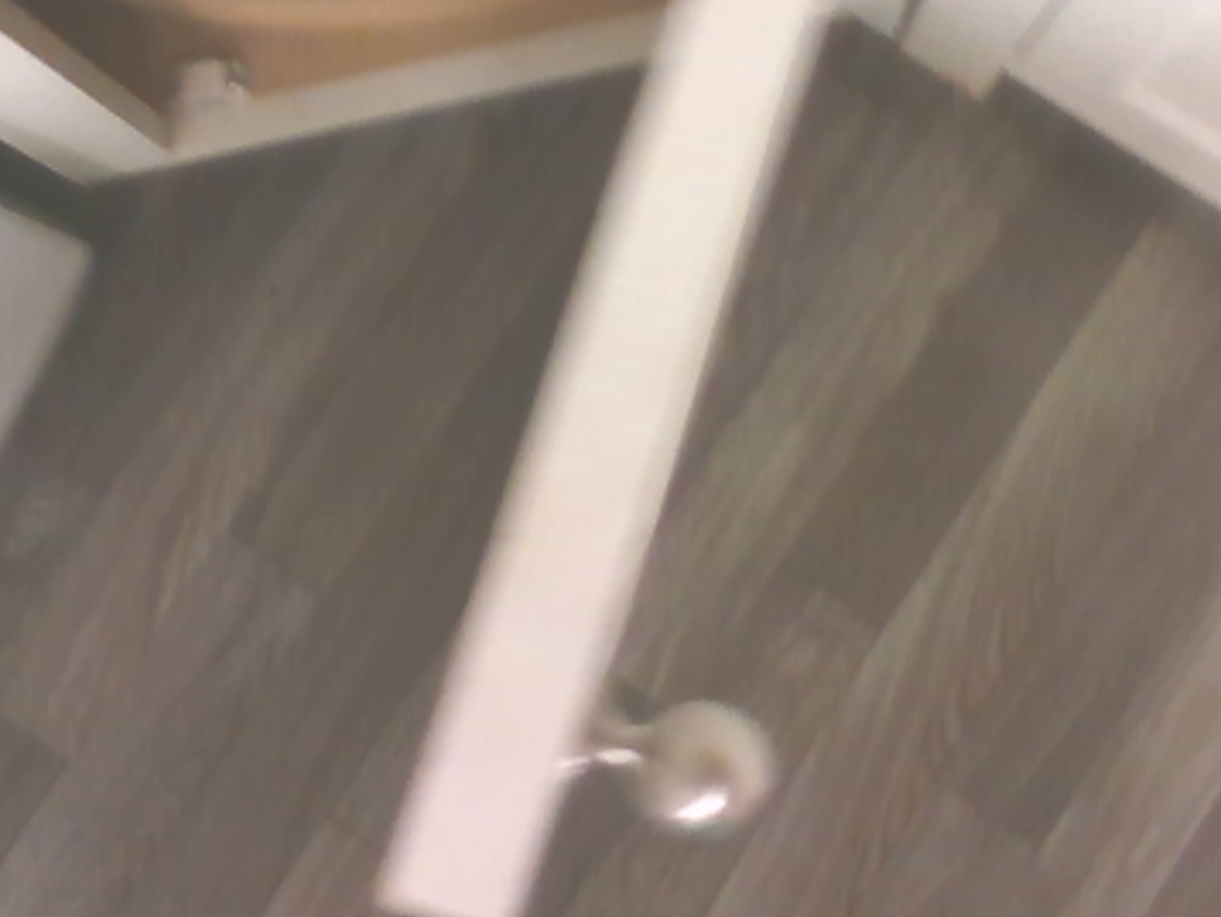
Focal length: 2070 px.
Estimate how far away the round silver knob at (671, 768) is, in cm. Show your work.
Real span: about 2.2 cm
Edge pixels: (643, 818), (709, 702)
Apparent span = sqrt((709 - 643)^2 + (818 - 702)^2) = 133 px
Distance from the camera = focal length * real span / apparent span = 2070 * 2.2 / 133 = 34.2 cm
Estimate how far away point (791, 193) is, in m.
1.106
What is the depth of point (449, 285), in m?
1.104
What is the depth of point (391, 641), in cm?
109.0
